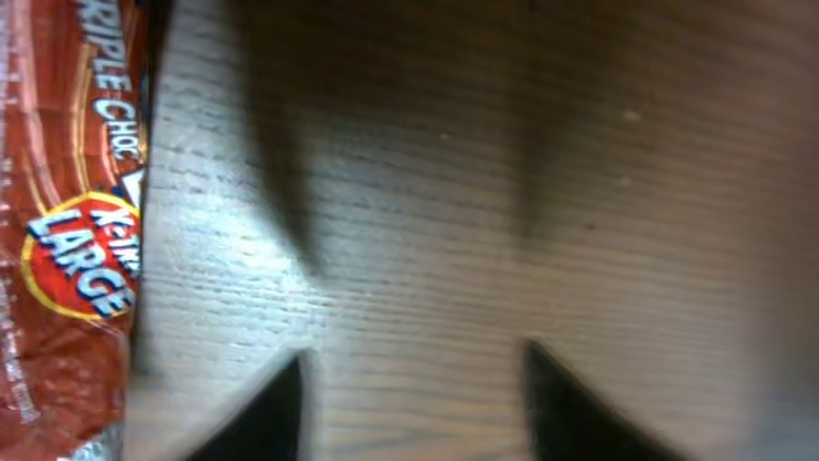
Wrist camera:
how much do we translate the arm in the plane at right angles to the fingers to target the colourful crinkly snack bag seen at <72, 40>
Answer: Adjust 5.6cm left and 7.1cm up.
